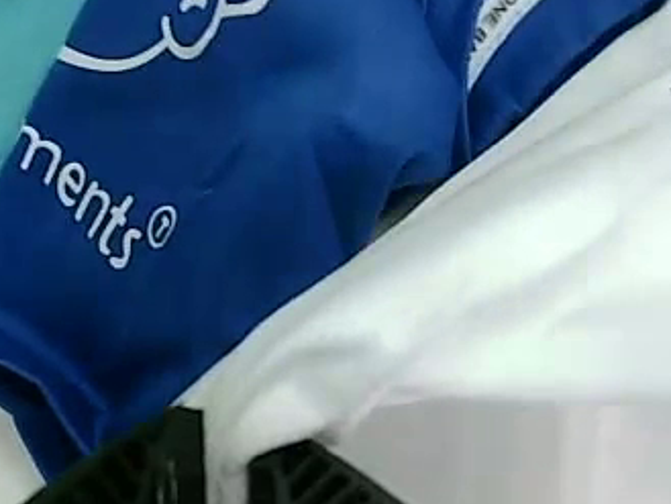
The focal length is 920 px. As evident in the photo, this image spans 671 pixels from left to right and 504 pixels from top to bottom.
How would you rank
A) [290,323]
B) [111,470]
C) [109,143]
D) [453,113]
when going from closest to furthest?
[111,470], [290,323], [453,113], [109,143]

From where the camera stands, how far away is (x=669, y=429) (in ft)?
0.755

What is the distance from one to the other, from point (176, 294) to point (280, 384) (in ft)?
0.339

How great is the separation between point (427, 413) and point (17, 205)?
0.471 ft

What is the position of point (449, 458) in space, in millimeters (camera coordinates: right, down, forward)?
(31, 56, 250)

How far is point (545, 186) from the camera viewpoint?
0.539 feet

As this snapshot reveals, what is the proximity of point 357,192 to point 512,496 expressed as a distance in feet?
0.302

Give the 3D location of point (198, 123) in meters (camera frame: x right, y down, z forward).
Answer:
(-0.036, -0.034, 0.241)

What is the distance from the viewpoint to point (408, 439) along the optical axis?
25.6 cm

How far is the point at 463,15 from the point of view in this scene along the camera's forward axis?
24.0 cm

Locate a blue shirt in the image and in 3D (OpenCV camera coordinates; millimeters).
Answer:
(313,52), at (-5, -46, 217)

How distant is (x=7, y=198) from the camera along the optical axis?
0.289 meters

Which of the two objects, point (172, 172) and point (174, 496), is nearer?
point (174, 496)

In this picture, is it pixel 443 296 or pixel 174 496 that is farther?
pixel 443 296

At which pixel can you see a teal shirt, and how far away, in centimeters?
(7, 45), 29.2 centimeters

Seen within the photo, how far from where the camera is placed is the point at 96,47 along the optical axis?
26.6 centimetres

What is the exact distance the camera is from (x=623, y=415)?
235 mm

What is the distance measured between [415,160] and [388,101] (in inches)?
0.58

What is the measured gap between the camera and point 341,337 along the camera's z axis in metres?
0.150
